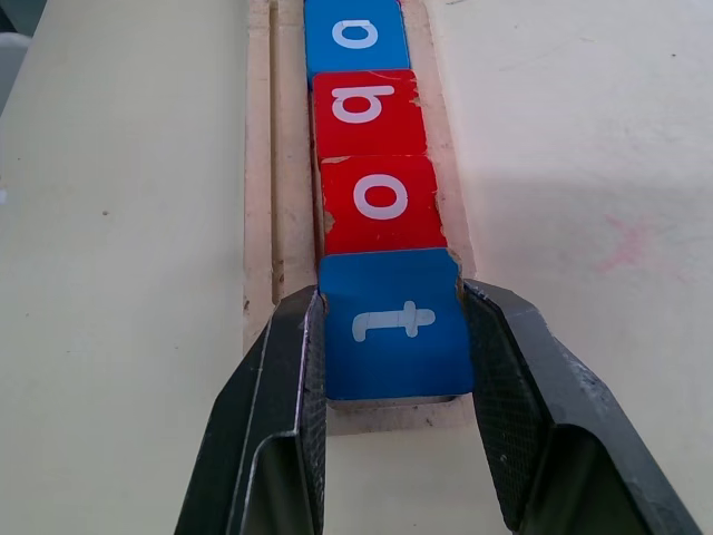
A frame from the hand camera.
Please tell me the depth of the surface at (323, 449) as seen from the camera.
approx. 0.075 meters
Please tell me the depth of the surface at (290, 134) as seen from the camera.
approx. 0.130 meters
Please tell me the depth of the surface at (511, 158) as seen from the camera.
approx. 0.135 meters
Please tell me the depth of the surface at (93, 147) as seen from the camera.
approx. 0.134 meters
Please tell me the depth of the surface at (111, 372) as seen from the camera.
approx. 0.109 meters
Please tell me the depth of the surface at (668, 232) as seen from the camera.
approx. 0.128 meters
